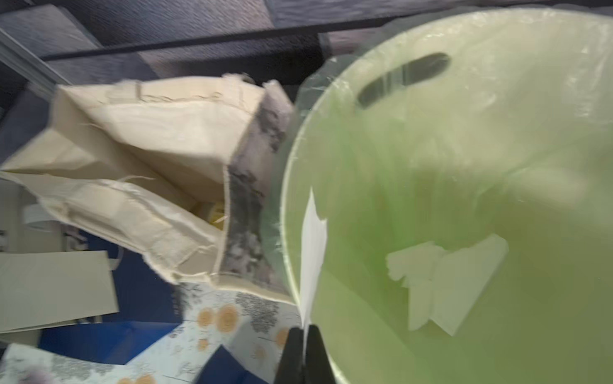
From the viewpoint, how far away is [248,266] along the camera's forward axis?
0.641ft

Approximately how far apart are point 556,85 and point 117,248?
1.796 feet

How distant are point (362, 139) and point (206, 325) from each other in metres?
0.41

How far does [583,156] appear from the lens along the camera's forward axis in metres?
0.23

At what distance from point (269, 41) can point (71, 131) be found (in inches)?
11.40

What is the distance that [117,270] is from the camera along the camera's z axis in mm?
404

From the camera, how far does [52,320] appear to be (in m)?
0.30

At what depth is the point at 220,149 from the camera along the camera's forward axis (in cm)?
36.0

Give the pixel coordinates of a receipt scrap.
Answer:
(314, 251)

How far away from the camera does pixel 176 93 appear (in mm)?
342

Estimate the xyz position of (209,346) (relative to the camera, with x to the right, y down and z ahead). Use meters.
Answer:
(-0.159, 0.236, 0.461)

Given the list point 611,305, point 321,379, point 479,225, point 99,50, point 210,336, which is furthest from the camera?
point 99,50

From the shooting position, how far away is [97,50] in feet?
1.67

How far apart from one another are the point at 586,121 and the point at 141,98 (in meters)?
0.45

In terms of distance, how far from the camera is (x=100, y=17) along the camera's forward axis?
17.26 inches

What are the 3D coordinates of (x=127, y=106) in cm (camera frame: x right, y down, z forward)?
(-23.2, -10.3, 35.2)

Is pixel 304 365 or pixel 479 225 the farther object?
pixel 479 225

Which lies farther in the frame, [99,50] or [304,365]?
[99,50]
